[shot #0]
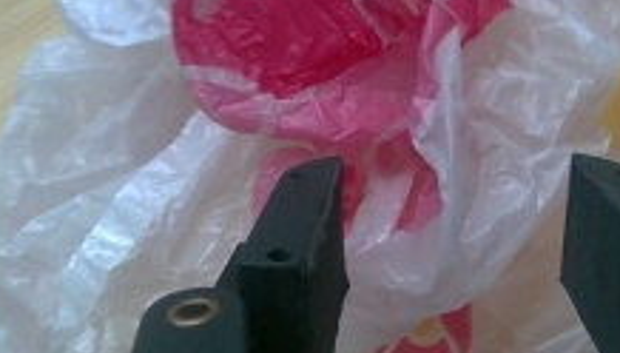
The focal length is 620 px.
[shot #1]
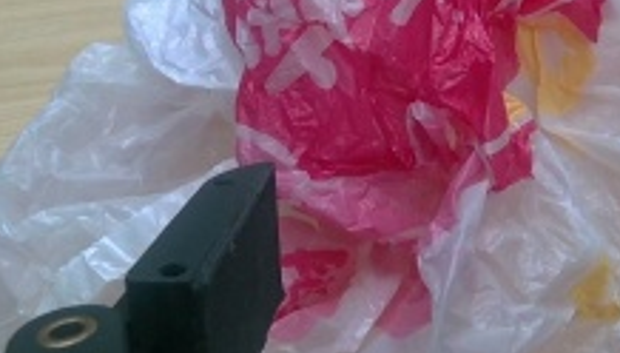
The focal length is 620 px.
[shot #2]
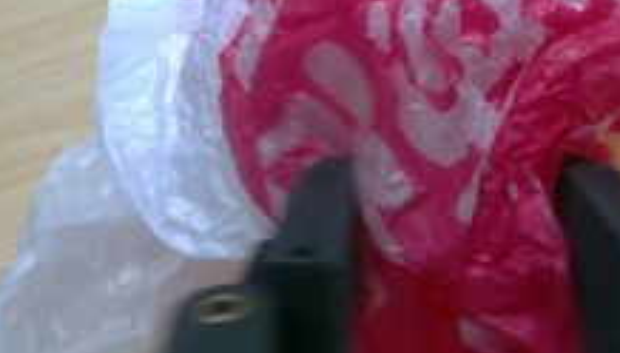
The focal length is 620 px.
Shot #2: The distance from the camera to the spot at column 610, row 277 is 7.3cm.
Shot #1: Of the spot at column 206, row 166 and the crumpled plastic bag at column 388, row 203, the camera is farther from the spot at column 206, row 166.
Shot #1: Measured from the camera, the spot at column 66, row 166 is 17.9cm away.
